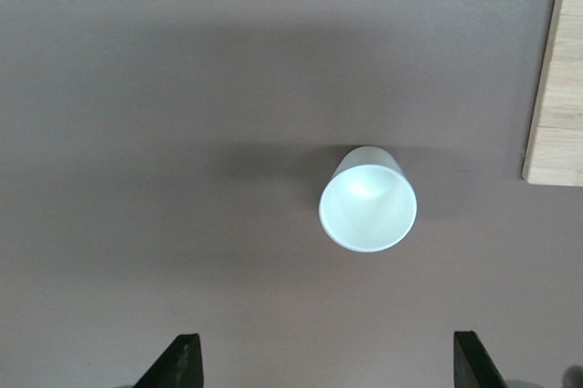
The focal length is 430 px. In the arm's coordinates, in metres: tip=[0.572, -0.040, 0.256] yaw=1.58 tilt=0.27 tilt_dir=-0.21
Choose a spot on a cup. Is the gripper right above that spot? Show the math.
Cup: at (368, 200)
Spot straight below the gripper: (353, 164)
Error right in the image ~ 0.013 m
Error up in the image ~ -0.053 m
Image right, in the arm's axes = (cos(yaw), sin(yaw)) = (cos(1.58), sin(1.58)) = (-0.009, 1.000)
Image up, in the arm's axes = (-sin(yaw), cos(yaw)) = (-1.000, -0.009)
Move = error right * image right + error up * image up = 0.013 * (-0.009, 1.000) + (-0.053) * (-1.000, -0.009) = (0.053, 0.013) m
Target = tip + move = (0.572, -0.040) + (0.053, 0.013) = (0.625, -0.027) m
Length of the move = sqrt(0.053**2 + 0.013**2) = 0.055 m
Lined up (within 0.02 m)? 0.055 >= 0.02, so no
